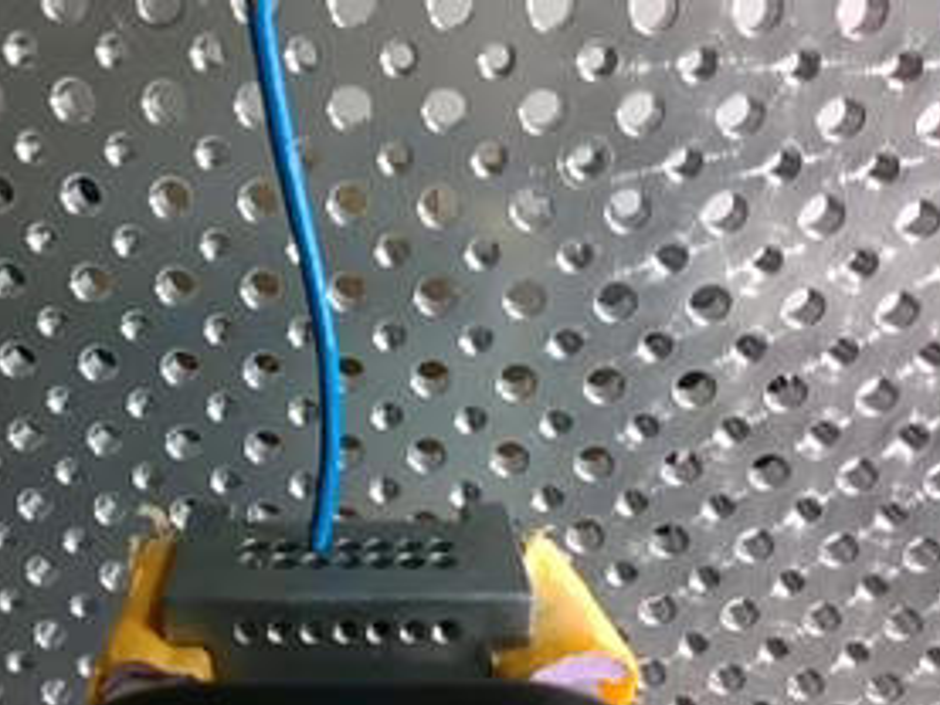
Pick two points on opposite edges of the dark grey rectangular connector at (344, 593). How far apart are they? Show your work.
True size ≈ 4.1 cm
Edges: (167, 593), (527, 593)
Size in the image = 527 - 167 = 360 px
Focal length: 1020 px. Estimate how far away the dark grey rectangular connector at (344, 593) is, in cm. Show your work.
Depth = focal length × true size / size in the image = 1020 × 4.1 / 360 = 11.6 cm
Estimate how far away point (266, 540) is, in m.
0.12
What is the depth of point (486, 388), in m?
0.24
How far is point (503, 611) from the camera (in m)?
0.11
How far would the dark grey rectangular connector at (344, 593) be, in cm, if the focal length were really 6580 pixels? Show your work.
Depth = focal length × true size / size in the image = 6580 × 4.1 / 360 = 74.9 cm
